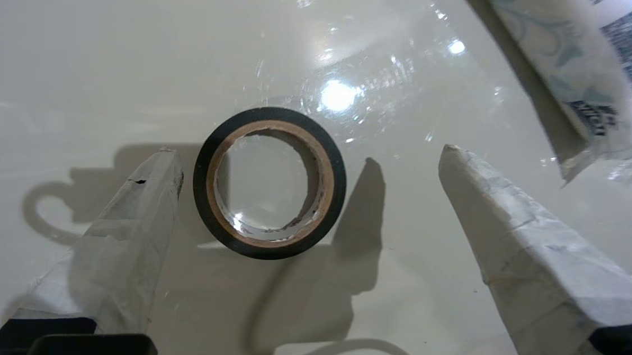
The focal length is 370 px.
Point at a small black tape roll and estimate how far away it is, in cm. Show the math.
Position in the image: (254, 248)
Edges: (193, 183), (345, 183)
Apparent size = 345 - 193 = 152 px
Real size ≈ 7.0 cm
Depth = focal length × real size / apparent size = 370 × 7.0 / 152 = 17.0 cm
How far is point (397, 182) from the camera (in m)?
0.188
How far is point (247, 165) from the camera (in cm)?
18.0
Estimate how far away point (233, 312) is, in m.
0.188
